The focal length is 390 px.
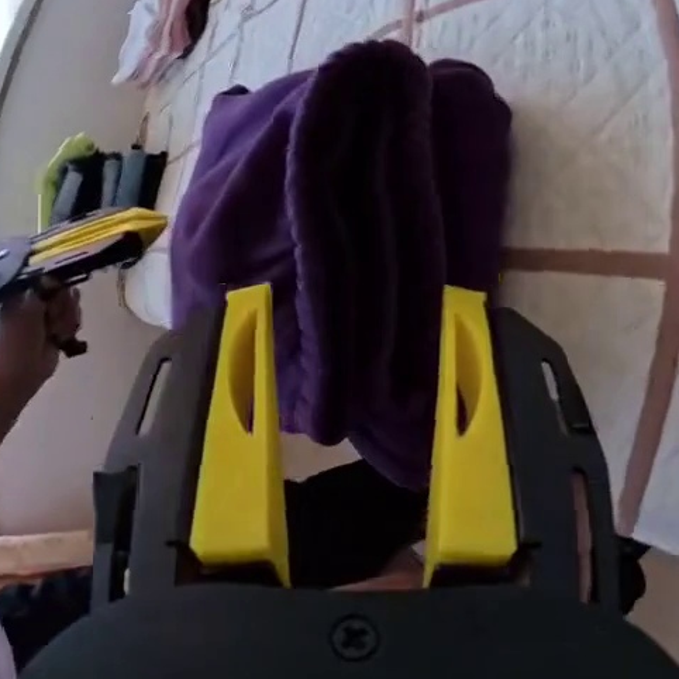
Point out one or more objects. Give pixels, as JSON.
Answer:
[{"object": "purple pants", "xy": [364, 217]}]

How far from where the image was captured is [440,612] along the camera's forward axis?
4.6cm

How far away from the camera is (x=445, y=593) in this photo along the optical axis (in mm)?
48

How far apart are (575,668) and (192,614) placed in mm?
55

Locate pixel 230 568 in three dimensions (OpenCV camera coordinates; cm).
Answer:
(-1.9, 3.9, 6.0)

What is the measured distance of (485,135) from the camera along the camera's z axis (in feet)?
0.54

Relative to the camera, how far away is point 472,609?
1.80 inches

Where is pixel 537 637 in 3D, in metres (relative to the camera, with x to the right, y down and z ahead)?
(0.027, 0.042, 0.041)

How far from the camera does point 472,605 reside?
0.152ft

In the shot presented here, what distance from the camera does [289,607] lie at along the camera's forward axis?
4.8 cm

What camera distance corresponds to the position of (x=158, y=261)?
0.77 meters

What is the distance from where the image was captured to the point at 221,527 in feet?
0.21
